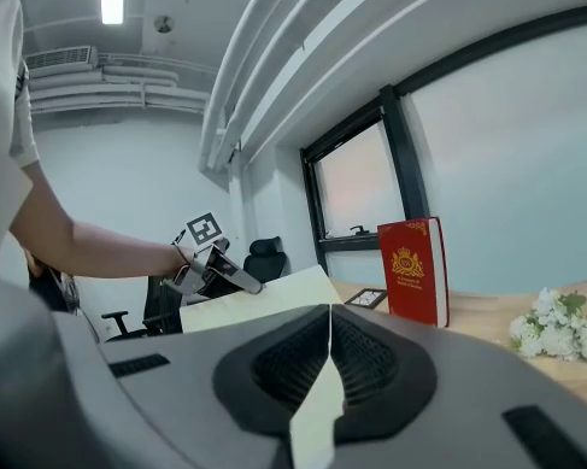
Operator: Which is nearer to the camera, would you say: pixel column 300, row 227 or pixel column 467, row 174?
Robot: Pixel column 467, row 174.
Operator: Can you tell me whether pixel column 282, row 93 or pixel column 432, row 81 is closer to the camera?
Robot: Pixel column 432, row 81.
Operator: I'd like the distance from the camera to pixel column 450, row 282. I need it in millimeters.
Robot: 746 millimeters.
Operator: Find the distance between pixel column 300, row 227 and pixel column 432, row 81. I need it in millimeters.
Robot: 1370 millimeters.
